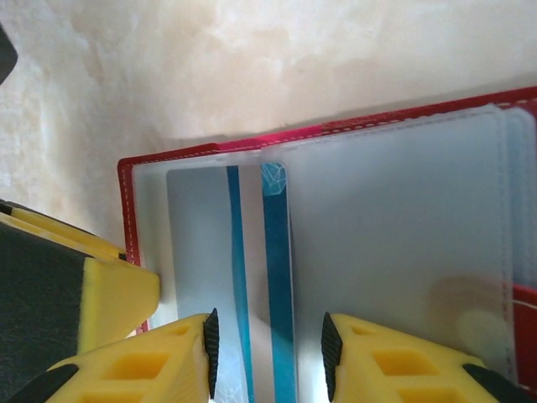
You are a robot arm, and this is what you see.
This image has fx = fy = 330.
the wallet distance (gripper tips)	45 mm
